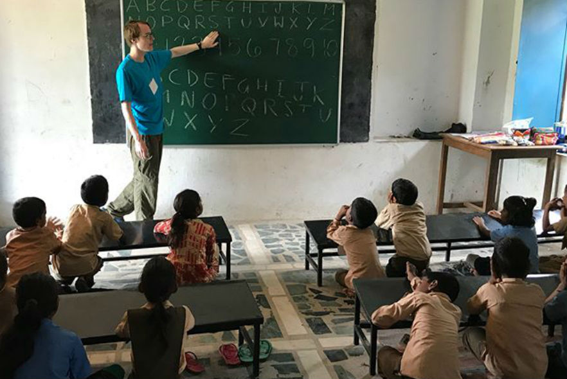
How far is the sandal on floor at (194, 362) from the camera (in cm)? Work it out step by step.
Edges: (186, 351), (200, 373)
Real size ≈ 12.5 cm
Size in pixels = sqrt((200 - 186)^2 + (373 - 351)^2) = 26 px
Focal length ≈ 590 px
Distance = focal length * real size / size in pixels = 590 * 12.5 / 26 = 283.7 cm
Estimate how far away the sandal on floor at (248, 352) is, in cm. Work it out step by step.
Edges: (238, 355), (272, 347)
Real size ≈ 17.7 cm
Size in pixels = sqrt((272 - 238)^2 + (355 - 347)^2) = 35 px
Distance = focal length * real size / size in pixels = 590 * 17.7 / 35 = 298.4 cm
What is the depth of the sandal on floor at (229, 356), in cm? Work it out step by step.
Edges: (231, 343), (231, 365)
Real size ≈ 11.2 cm
Size in pixels = 365 - 343 = 22 px
Distance = focal length * real size / size in pixels = 590 * 11.2 / 22 = 300.4 cm
